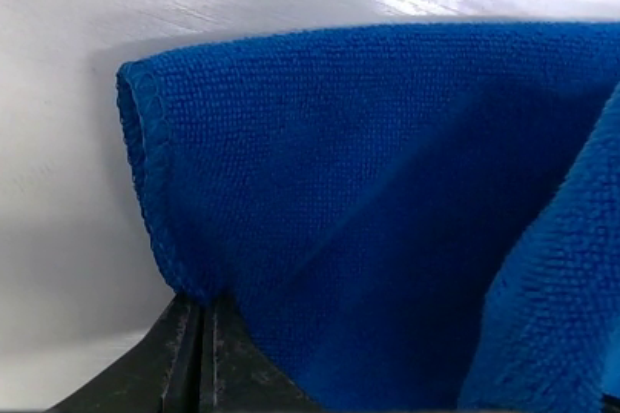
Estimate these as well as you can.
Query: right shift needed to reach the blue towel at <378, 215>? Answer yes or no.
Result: Yes.
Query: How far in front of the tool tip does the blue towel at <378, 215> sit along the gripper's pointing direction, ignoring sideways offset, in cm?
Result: 1.0 cm.
